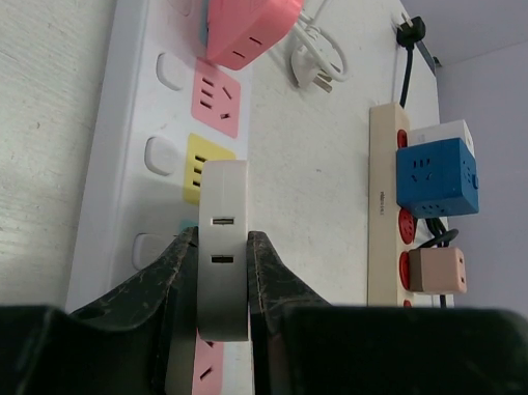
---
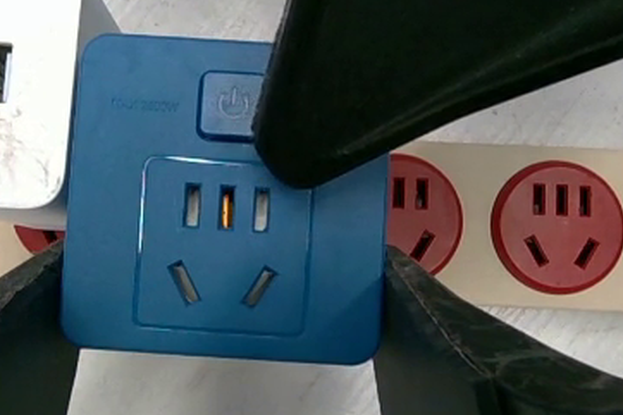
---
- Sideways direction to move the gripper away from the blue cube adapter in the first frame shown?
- left
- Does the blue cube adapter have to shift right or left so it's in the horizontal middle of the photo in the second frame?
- right
